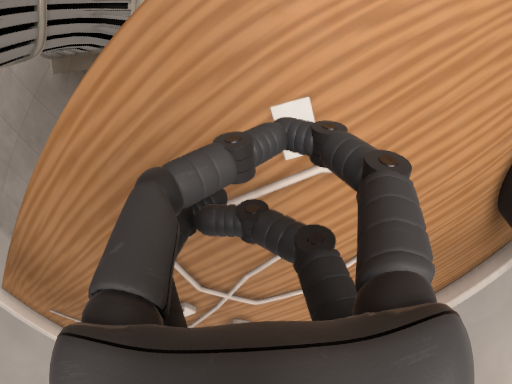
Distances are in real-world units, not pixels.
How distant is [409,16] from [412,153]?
0.195 meters

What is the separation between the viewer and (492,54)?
0.224m

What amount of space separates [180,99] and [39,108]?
4.031 ft

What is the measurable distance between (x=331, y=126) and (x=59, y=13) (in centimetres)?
65.6

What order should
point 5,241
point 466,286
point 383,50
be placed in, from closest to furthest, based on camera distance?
point 383,50 < point 466,286 < point 5,241

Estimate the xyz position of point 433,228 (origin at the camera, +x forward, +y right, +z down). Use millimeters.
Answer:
(431, 360, 74)

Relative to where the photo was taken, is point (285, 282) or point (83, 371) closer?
point (83, 371)

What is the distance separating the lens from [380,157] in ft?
0.261

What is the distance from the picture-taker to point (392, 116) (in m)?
0.294

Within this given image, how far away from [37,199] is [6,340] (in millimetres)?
1875

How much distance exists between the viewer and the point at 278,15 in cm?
22.3

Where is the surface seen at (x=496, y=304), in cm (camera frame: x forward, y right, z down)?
(103.9, 158.4, 74.1)

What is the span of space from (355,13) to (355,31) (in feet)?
0.070

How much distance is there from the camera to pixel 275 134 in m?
0.107

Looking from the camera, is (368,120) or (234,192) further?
(234,192)

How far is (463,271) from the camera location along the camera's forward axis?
565 millimetres

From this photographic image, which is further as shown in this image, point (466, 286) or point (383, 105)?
point (466, 286)

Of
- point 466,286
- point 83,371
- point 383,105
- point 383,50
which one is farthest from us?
point 466,286

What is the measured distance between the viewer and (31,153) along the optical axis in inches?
41.58

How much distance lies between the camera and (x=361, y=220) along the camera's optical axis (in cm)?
6.6

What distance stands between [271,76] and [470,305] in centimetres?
192.1

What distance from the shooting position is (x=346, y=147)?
0.090 m

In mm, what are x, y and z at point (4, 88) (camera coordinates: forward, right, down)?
(809, -1333, -549)
